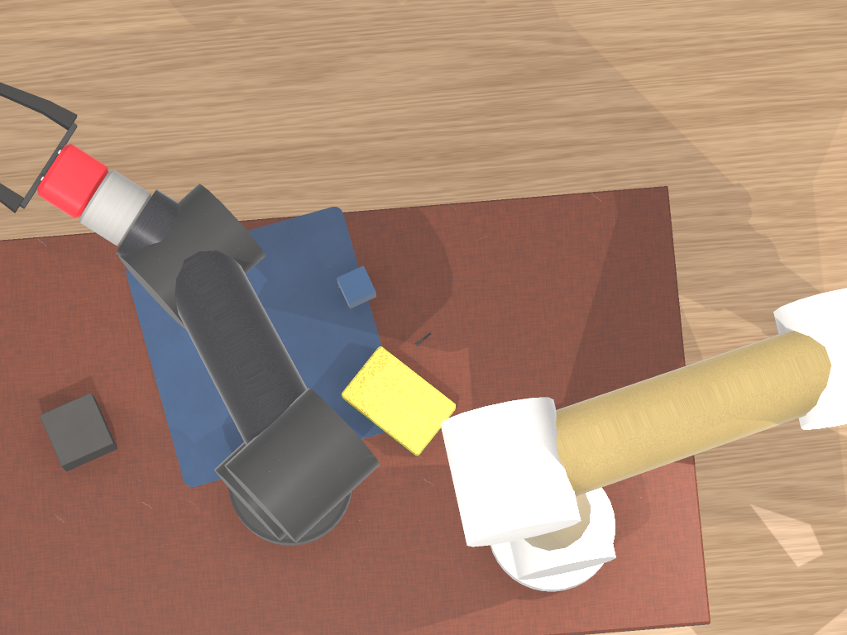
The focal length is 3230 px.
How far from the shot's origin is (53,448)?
3.68 m

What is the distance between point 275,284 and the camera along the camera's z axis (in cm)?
370.7

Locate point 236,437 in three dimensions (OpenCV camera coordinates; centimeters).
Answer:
(-21.3, 13.7, 367.6)

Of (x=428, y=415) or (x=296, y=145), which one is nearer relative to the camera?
(x=428, y=415)

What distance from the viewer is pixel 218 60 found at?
439.8cm

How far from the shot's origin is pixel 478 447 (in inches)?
118.01

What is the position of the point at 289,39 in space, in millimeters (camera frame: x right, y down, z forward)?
(-182, -379, 4402)

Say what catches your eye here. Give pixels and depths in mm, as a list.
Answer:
- cube [356, 287]: 3672 mm
- box [78, 432]: 3627 mm

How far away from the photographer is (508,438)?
2992 mm

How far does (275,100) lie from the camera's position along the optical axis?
4.39 metres

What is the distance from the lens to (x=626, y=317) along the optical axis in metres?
3.70

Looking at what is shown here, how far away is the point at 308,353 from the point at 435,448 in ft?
0.59

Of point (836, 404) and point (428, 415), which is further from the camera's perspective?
point (428, 415)

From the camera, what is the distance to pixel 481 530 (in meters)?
3.00

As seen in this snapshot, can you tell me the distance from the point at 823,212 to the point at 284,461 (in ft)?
4.52

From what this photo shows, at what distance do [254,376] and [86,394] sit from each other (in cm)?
41.5

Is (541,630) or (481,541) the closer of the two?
(481,541)

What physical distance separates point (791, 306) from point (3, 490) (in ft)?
3.29
